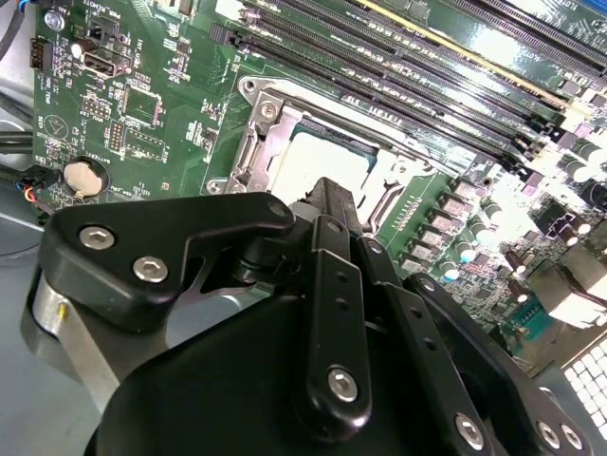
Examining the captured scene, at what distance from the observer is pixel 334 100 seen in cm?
17.2

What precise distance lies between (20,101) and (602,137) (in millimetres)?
297

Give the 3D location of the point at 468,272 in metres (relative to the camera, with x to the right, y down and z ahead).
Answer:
(0.098, 0.028, 0.221)

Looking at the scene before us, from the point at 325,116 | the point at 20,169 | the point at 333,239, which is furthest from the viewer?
the point at 20,169

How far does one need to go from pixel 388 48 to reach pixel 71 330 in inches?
5.98

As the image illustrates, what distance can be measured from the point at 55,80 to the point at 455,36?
7.26 inches

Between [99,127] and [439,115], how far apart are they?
167 millimetres

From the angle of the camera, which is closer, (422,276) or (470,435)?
(470,435)

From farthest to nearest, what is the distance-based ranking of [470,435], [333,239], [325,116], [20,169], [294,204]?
[20,169], [325,116], [294,204], [333,239], [470,435]

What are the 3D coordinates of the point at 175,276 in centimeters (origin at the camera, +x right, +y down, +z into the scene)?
(-2.5, 1.0, 7.5)

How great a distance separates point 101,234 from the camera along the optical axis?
2.95 inches

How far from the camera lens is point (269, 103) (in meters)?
0.170

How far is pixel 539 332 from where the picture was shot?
22.6 cm

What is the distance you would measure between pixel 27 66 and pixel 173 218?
0.168m

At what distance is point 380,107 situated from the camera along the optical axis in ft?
0.566

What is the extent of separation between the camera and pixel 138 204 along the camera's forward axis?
8.8 cm

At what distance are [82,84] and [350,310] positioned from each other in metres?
0.172

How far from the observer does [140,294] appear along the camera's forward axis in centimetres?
6.8

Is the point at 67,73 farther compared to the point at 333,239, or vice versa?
the point at 67,73

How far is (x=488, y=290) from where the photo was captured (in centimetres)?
22.6

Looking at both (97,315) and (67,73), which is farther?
(67,73)

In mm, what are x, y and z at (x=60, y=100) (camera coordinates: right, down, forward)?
(-119, -61, 183)

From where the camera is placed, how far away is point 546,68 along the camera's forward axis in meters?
0.161
